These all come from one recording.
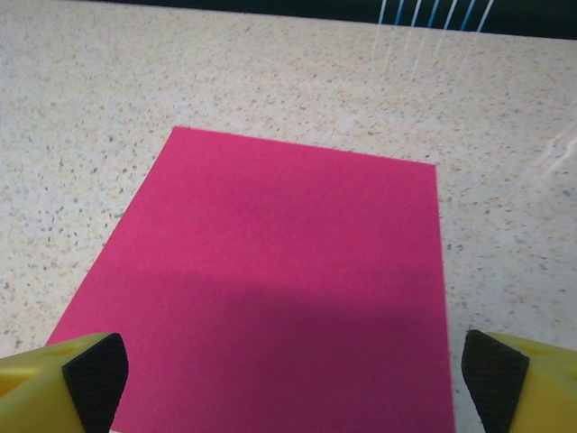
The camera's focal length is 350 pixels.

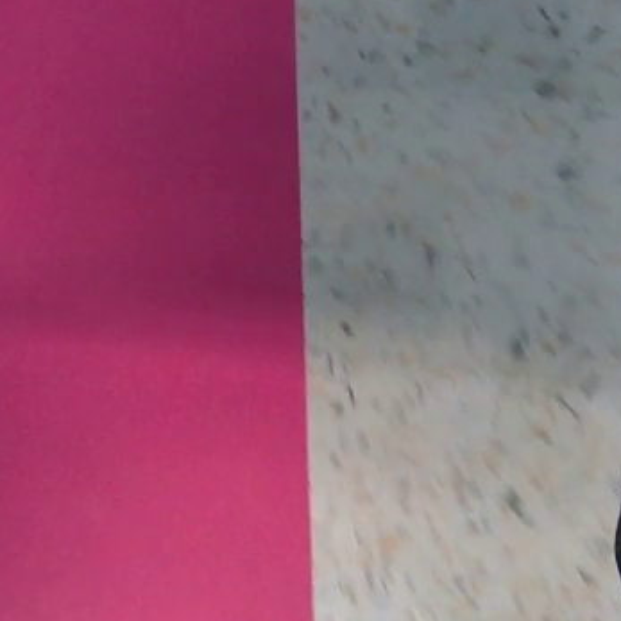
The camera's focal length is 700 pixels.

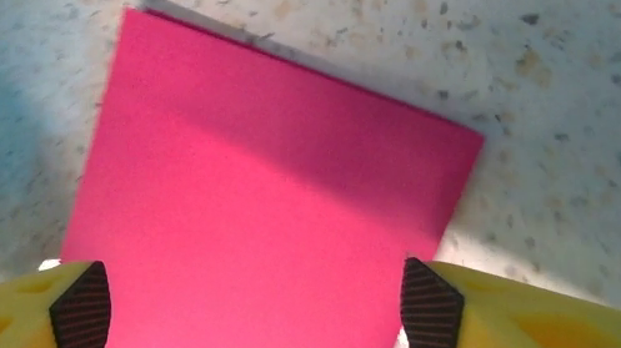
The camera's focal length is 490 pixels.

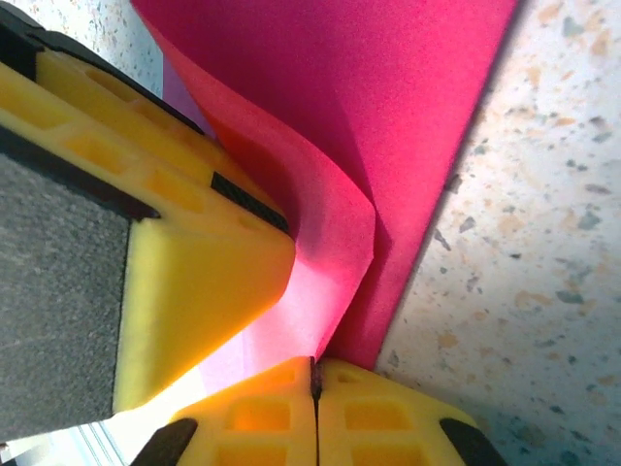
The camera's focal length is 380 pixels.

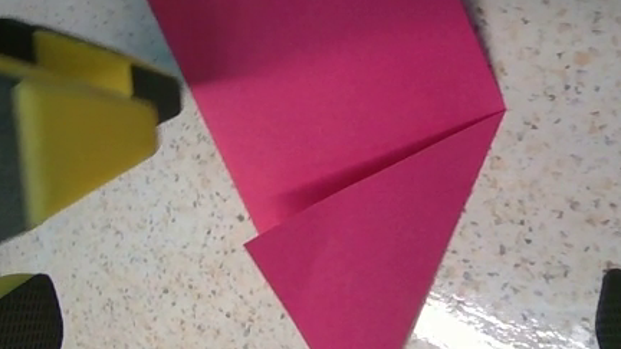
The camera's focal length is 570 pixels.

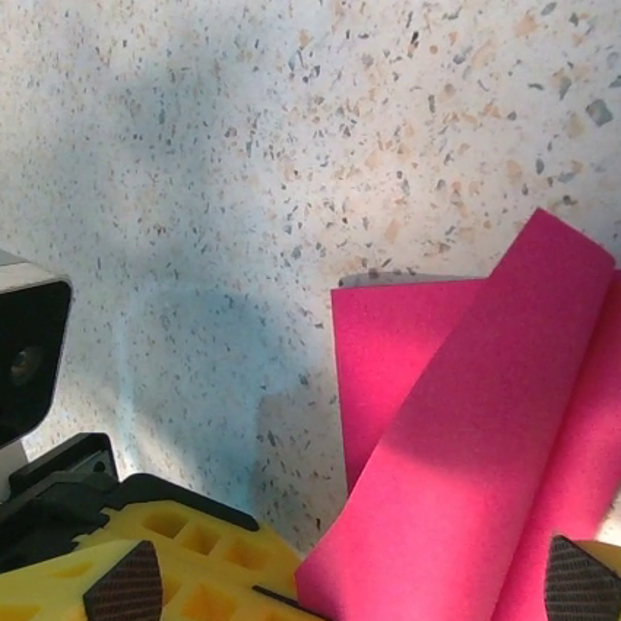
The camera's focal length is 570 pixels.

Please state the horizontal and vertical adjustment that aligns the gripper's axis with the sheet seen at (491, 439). right: 0.9 inches, then up: 0.6 inches
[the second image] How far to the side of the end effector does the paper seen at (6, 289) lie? left: 2.4 inches
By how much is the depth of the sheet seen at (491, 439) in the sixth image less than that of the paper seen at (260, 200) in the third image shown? 1.1 inches
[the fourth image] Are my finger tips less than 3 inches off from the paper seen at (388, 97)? yes
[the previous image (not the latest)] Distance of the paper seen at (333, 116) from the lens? 7.4 inches
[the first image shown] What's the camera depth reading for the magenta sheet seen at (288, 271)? 7.6 inches
